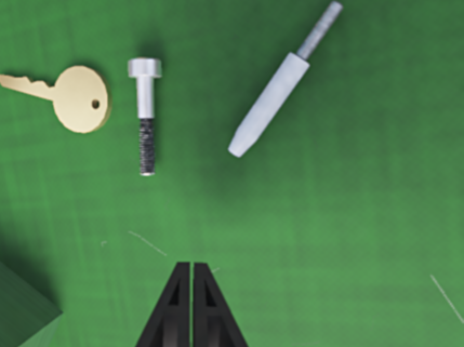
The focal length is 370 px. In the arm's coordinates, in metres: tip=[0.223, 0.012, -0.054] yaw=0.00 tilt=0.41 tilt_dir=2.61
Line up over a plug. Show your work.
Plug: pixel (282, 83)
Going straight down, the gripper lands at: (217, 245)
Error right in the image ≈ 0.020 m
Error up in the image ≈ 0.058 m
Image right, in the arm's axes = (cos(yaw), sin(yaw)) = (cos(0.00), sin(0.00)) = (1.000, 0.000)
Image up, in the arm's axes = (-sin(yaw), cos(yaw)) = (0.000, 1.000)
Move = error right × image right + error up × image up = 0.020 × (1.000, 0.000) + 0.058 × (0.000, 1.000) = (0.020, 0.058) m
New position = tip + move = (0.223, 0.012) + (0.020, 0.058) = (0.243, 0.070) m
Length of the move = √(0.020² + 0.058²) = 0.061 m
Lined up before the move (within 0.02 m)? 0.061 ≥ 0.02, so no
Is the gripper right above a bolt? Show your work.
Bolt: pixel (145, 108)
Going straight down, the gripper lands at: (217, 245)
Error right in the image ≈ -0.025 m
Error up in the image ≈ 0.049 m
Image right, in the arm's axes = (cos(yaw), sin(yaw)) = (cos(0.00), sin(0.00)) = (1.000, 0.000)
Image up, in the arm's axes = (-sin(yaw), cos(yaw)) = (0.000, 1.000)
Move = error right × image right + error up × image up = -0.025 × (1.000, 0.000) + 0.049 × (0.000, 1.000) = (-0.025, 0.049) m
New position = tip + move = (0.223, 0.012) + (-0.025, 0.049) = (0.198, 0.061) m
Length of the move = √((-0.025)² + 0.049²) = 0.055 m
Lined up (within 0.02 m)? 0.055 ≥ 0.02, so no
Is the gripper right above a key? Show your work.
Key: pixel (71, 96)
Going straight down, the gripper lands at: (217, 245)
Error right in the image ≈ -0.060 m
Error up in the image ≈ 0.052 m
Image right, in the arm's axes = (cos(yaw), sin(yaw)) = (cos(0.00), sin(0.00)) = (1.000, 0.000)
Image up, in the arm's axes = (-sin(yaw), cos(yaw)) = (0.000, 1.000)
Move = error right × image right + error up × image up = -0.060 × (1.000, 0.000) + 0.052 × (0.000, 1.000) = (-0.060, 0.052) m
New position = tip + move = (0.223, 0.012) + (-0.060, 0.052) = (0.163, 0.064) m
Length of the move = √((-0.060)² + 0.052²) = 0.079 m
Lined up (within 0.02 m)? 0.079 ≥ 0.02, so no
